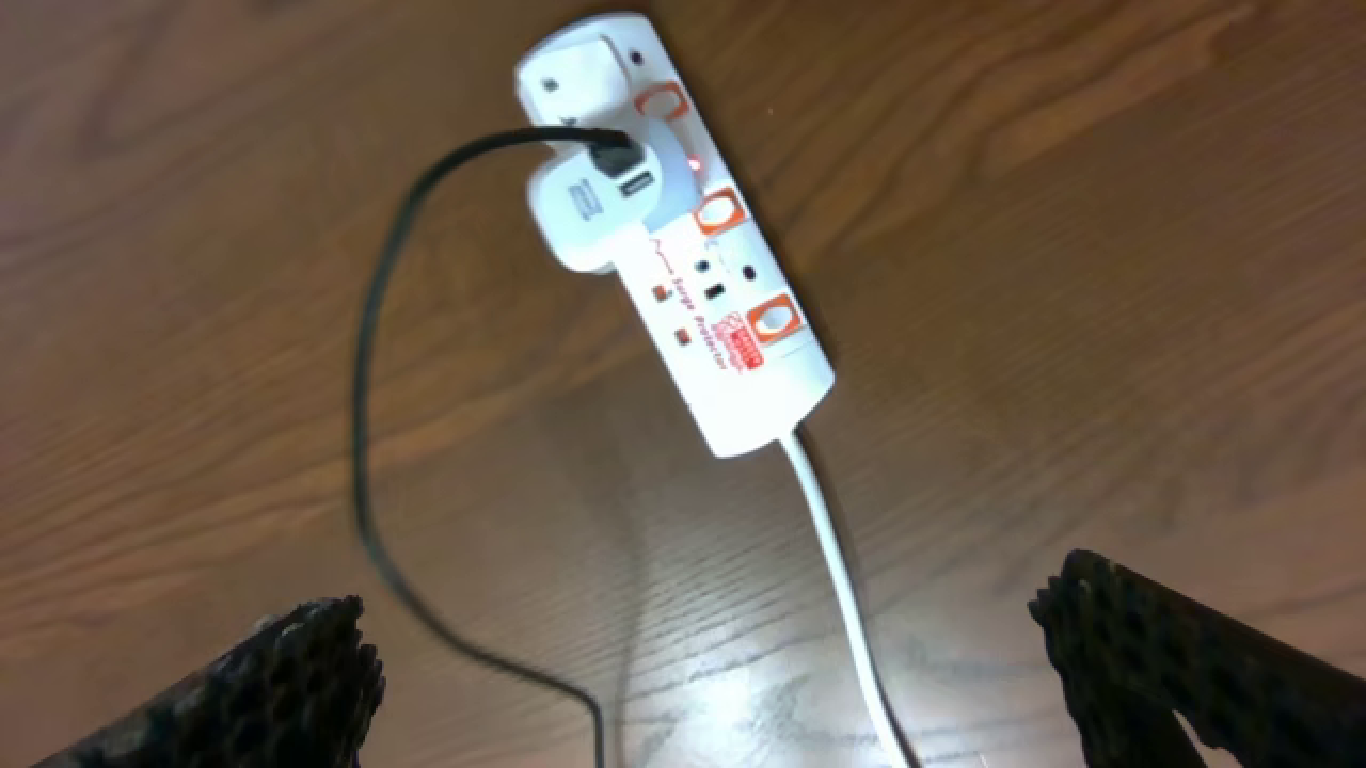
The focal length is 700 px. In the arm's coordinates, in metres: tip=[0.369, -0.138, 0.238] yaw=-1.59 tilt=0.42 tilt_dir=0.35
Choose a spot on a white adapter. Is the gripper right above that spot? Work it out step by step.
White adapter: pixel (643, 212)
Where the gripper would land: (757, 442)
Gap right in the image ≈ -0.044 m
Gap up in the image ≈ 0.095 m
Image right, in the arm's axes = (cos(yaw), sin(yaw)) = (cos(-1.59), sin(-1.59)) = (-0.019, -1.000)
Image up, in the arm's axes = (-sin(yaw), cos(yaw)) = (1.000, -0.019)
Move = gap right * image right + gap up * image up = -0.044 * (-0.019, -1.000) + 0.095 * (1.000, -0.019) = (0.096, 0.042) m
New position = tip + move = (0.369, -0.138) + (0.096, 0.042) = (0.465, -0.096) m
Length of the move = sqrt(0.096^2 + 0.042^2) = 0.105 m
Lined up (within 0.02 m)? 0.105 >= 0.02, so no
